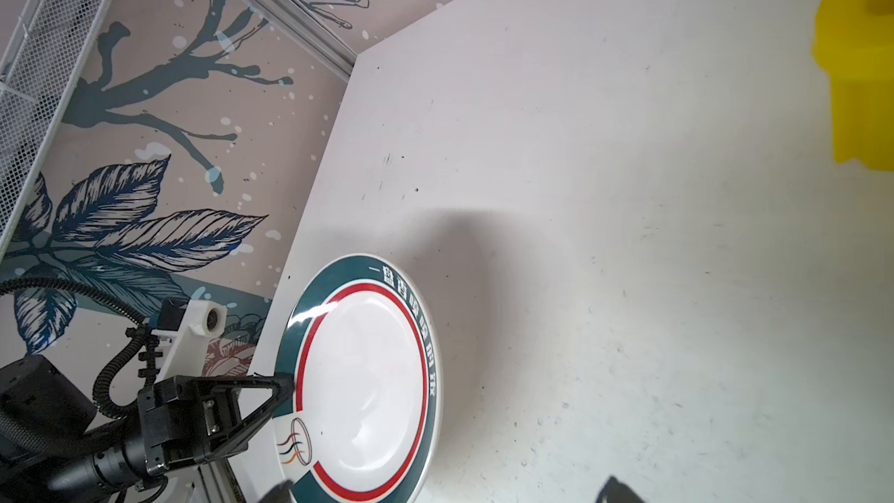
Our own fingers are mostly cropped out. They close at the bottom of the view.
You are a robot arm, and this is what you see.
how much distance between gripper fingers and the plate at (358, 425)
around 0.228 meters
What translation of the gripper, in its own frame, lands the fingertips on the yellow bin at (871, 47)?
right by 0.132 meters, up by 0.099 meters, forward by 0.071 meters
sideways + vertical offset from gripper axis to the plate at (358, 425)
left by 0.072 meters, down by 0.141 meters
